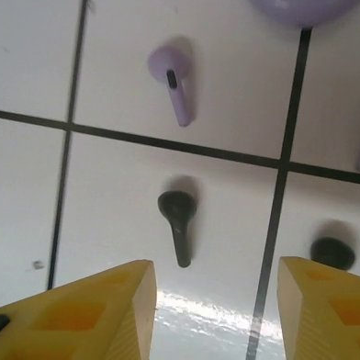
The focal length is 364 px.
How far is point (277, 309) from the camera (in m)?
0.147
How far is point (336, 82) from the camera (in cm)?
13.9
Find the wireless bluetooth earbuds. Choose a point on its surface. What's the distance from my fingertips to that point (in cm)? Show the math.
Where the fingertips would meet: pixel (216, 277), depth ≈ 9.3 cm
Wireless bluetooth earbuds: pixel (178, 223), depth ≈ 14.9 cm
Forward = object depth - fingertip depth = 14.9 - 9.3 = 5.6 cm
Right of the fingertips ≈ -1.4 cm
Down from the fingertips ≈ -0.2 cm
Total distance = sqrt(forward^2 + right^2 + down^2) = sqrt(5.6^2 + (-1.4)^2 + (-0.2)^2) = 5.8 cm
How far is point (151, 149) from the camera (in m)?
0.159
